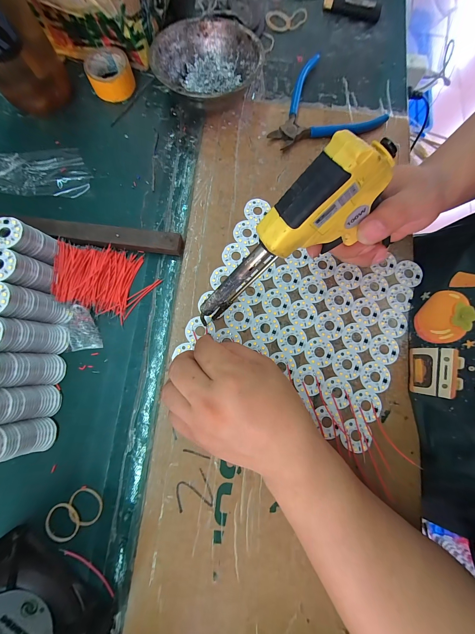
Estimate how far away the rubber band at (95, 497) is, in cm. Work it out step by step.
Edges: (78, 488), (96, 522)
True span ≈ 3.5 cm
Apparent span = √((96 - 78)² + (522 - 488)²) = 38 px
Focal length ≈ 240 px
Distance from the camera = focal length × true span / apparent span = 240 × 3.5 / 38 = 22.1 cm
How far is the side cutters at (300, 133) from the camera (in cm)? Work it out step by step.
Edges: (308, 60), (384, 125)
True span ≈ 12.7 cm
Apparent span = √((384 - 308)² + (125 - 60)²) = 100 px
Distance from the camera = focal length × true span / apparent span = 240 × 12.7 / 100 = 30.5 cm
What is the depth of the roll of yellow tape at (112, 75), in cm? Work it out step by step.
Edges: (100, 48), (119, 103)
True span ≈ 7.2 cm
Apparent span = √((119 - 100)² + (103 - 48)²) = 58 px
Distance from the camera = focal length × true span / apparent span = 240 × 7.2 / 58 = 29.8 cm
